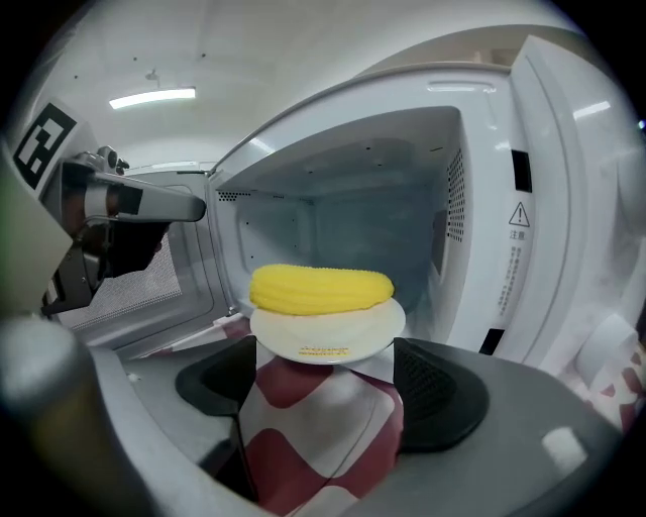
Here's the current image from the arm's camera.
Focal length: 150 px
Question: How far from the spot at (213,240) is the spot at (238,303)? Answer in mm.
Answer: 112 millimeters

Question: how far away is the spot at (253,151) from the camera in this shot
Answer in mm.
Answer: 121 millimeters

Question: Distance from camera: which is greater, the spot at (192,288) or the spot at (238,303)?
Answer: the spot at (238,303)

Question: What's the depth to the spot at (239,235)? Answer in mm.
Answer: 240 millimeters

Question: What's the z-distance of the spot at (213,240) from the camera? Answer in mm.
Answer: 203 millimeters

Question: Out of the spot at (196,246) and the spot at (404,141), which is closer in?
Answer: the spot at (404,141)

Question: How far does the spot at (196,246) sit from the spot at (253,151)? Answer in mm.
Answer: 162 millimeters

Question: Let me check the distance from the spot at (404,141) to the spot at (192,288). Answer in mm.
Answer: 309 millimeters

